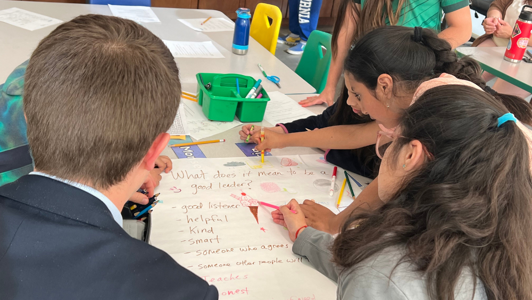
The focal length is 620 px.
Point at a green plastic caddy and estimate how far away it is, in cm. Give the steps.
Location: (230, 98)
Edges: (197, 87), (265, 110)
Size in pixels = sqrt((265 - 197)^2 + (110 - 87)^2) = 72 px
Physical size ≈ 22.9 cm
Depth = focal length * physical size / size in pixels = 620 * 22.9 / 72 = 197.2 cm
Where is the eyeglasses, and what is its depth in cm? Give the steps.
Location: (387, 145)
Edges: (376, 141), (433, 155)
Size in pixels = sqrt((433 - 376)^2 + (155 - 141)^2) = 59 px
Physical size ≈ 14.9 cm
Depth = focal length * physical size / size in pixels = 620 * 14.9 / 59 = 156.6 cm
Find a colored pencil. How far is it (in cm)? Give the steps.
Location: (197, 143)
Edges: (168, 146), (225, 140)
Size in pixels = sqrt((225 - 168)^2 + (146 - 140)^2) = 57 px
Physical size ≈ 17.0 cm
Depth = focal length * physical size / size in pixels = 620 * 17.0 / 57 = 184.9 cm
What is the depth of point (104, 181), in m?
1.184
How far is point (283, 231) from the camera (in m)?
1.573
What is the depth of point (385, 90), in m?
1.663
